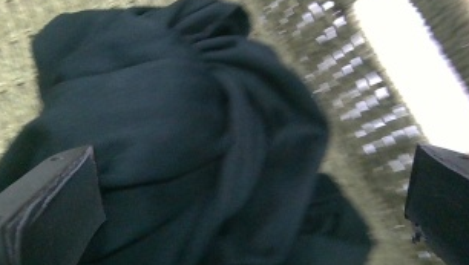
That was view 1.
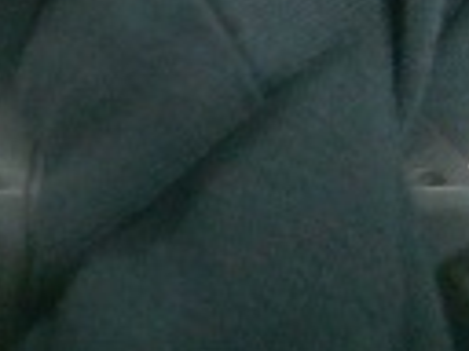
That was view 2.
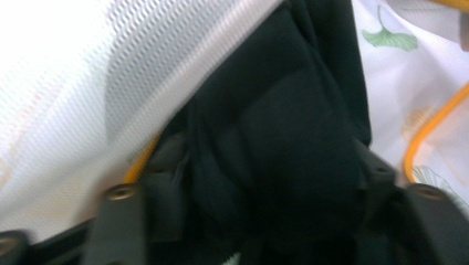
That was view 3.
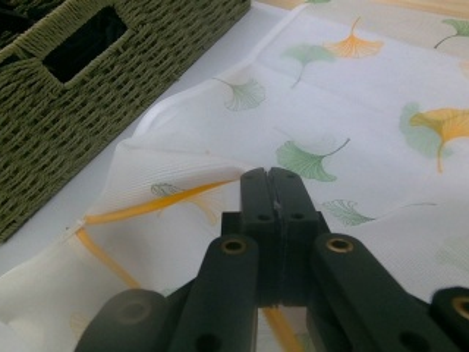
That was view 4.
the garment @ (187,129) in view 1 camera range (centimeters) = 12.6
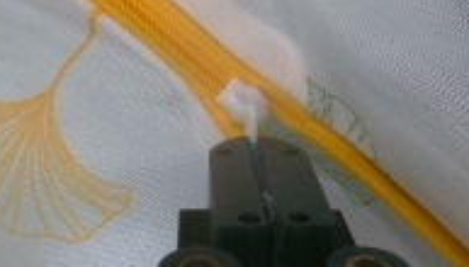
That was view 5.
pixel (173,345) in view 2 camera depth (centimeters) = 7.1
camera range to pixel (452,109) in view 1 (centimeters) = 24.0
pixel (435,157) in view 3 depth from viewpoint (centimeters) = 17.4
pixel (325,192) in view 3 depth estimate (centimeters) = 7.5
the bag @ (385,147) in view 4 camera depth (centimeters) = 24.4
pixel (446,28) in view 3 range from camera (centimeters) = 24.0
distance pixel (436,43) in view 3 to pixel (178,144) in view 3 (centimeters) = 27.0
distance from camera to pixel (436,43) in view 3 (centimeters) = 22.8
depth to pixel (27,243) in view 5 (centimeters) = 15.0
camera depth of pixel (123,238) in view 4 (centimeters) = 24.3
